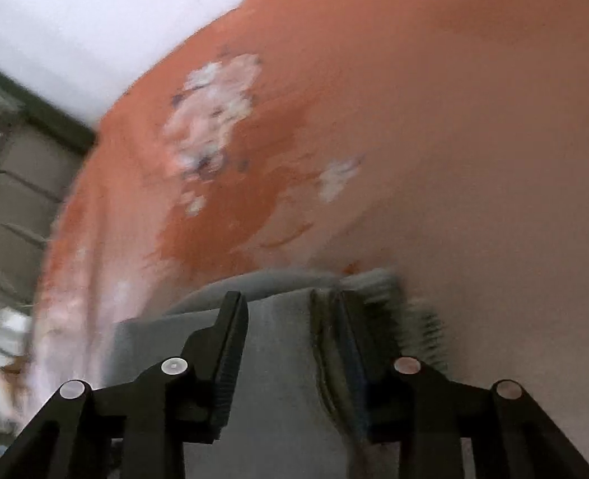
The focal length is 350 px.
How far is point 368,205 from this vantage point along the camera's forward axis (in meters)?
0.196

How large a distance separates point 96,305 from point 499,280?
50.2 centimetres

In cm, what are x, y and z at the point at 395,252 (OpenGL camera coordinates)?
(5.1, -0.7, -17.0)

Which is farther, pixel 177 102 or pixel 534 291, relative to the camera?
pixel 177 102

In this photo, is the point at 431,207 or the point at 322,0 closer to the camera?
the point at 431,207

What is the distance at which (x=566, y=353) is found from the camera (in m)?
0.098

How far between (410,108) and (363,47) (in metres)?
0.110

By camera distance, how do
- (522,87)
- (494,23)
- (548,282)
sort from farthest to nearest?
(494,23) → (522,87) → (548,282)

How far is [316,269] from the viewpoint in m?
0.202

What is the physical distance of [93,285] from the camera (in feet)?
1.563

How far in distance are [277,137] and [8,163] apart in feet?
2.704

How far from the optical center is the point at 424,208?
169 millimetres

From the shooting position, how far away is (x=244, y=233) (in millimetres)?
267

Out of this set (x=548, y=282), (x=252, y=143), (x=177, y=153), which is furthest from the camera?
(x=177, y=153)

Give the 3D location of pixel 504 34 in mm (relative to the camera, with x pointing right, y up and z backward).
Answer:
(141, 133, -168)

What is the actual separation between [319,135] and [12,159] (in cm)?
88.1

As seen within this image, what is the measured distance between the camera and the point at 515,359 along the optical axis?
113 millimetres

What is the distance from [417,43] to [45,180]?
93.5cm

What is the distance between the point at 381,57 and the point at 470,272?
0.195 meters

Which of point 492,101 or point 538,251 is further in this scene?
point 492,101

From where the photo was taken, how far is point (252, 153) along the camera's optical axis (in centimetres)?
32.3

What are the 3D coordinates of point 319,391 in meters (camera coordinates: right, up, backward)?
(0.012, -0.070, -0.148)

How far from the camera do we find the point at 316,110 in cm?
28.3
